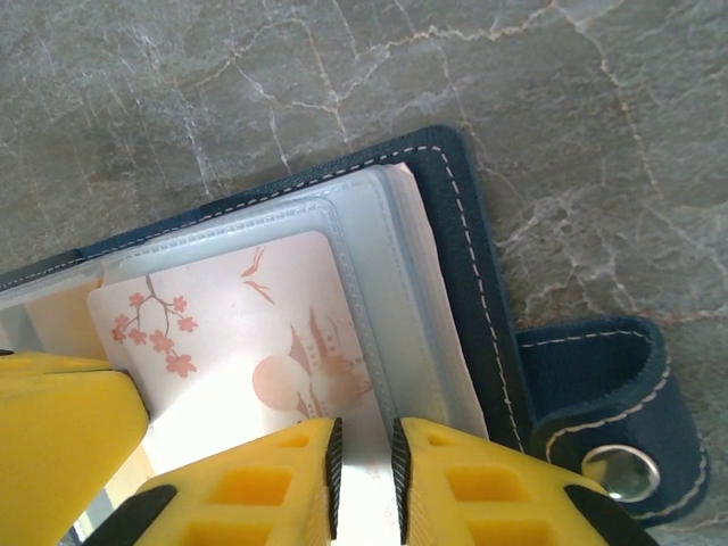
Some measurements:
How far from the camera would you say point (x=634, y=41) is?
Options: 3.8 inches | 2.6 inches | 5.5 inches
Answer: 2.6 inches
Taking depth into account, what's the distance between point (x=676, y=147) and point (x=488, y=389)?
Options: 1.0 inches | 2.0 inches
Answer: 2.0 inches
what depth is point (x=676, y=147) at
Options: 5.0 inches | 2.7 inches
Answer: 2.7 inches
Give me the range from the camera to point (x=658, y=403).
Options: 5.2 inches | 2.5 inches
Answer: 2.5 inches
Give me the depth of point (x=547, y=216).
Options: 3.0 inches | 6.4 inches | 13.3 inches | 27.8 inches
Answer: 3.0 inches
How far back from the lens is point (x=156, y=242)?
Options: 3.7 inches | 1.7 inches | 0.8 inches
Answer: 3.7 inches
